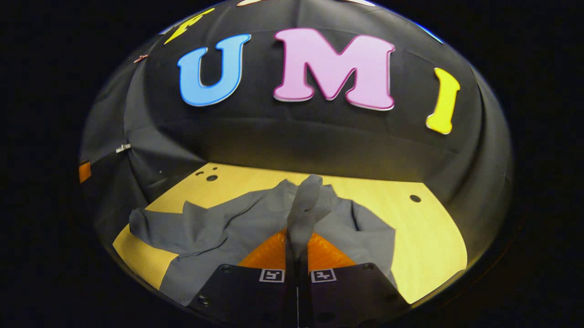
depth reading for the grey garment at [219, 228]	0.31m
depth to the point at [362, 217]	0.35m
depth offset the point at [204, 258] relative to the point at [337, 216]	-0.16m
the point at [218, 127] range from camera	0.50m
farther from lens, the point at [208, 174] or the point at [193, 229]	The point at [208, 174]
